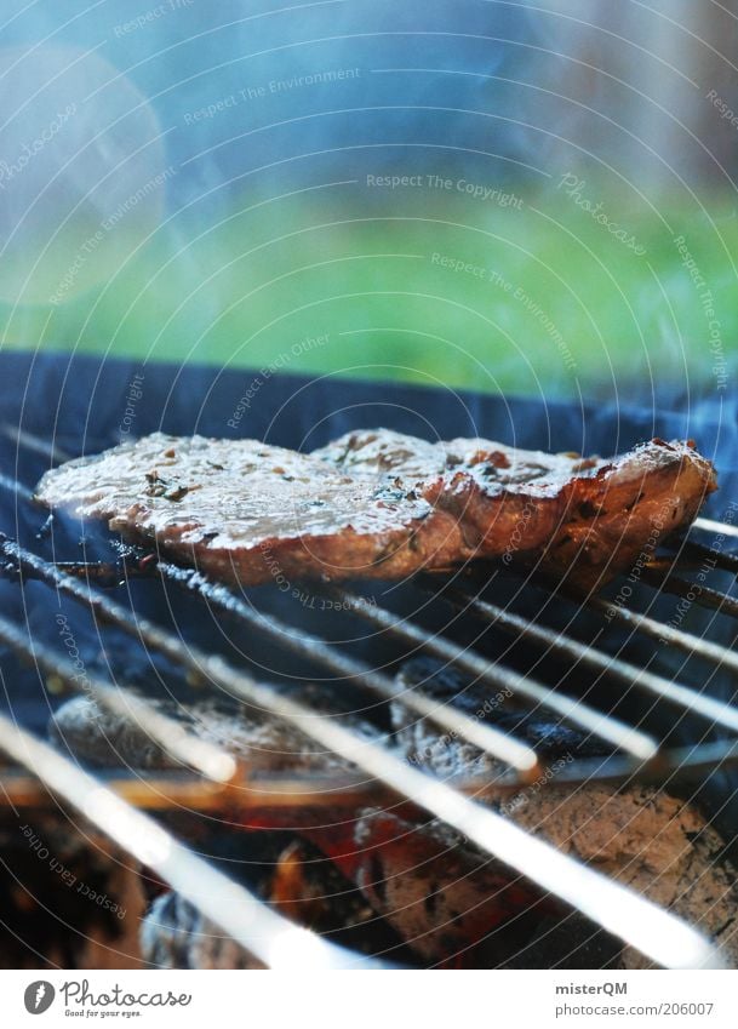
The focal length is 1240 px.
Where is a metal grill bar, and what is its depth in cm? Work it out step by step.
Location: (511, 681)
Endpoints: (335, 592), (654, 752)
Apparent size = √((654 − 335)² + (752 − 592)²) = 357 px
True size ≈ 8.3 cm
Depth = focal length × true size / apparent size = 1240 × 8.3 / 357 = 28.8 cm
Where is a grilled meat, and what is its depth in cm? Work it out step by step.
Location: (381, 502)
Endpoints: (36, 492), (701, 502)
Apparent size = √((701 − 36)² + (502 − 492)²) = 665 px
True size ≈ 15.7 cm
Depth = focal length × true size / apparent size = 1240 × 15.7 / 665 = 29.3 cm
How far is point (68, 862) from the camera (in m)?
0.268
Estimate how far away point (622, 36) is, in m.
0.295
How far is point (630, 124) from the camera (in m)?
0.301
